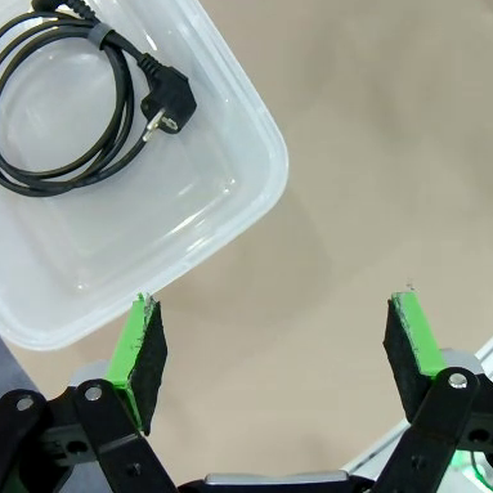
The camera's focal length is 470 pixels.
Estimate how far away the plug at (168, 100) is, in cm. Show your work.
Real size ≈ 5.1 cm
Edges: (166, 66), (170, 133)
Size in the image = √((170 − 166)² + (133 − 66)²) = 67 px
Distance from the camera = focal length × real size ÷ size in the image = 470 × 5.1 ÷ 67 = 35.8 cm
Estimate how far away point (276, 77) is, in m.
0.39
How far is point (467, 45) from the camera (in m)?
0.43
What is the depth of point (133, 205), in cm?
36.0
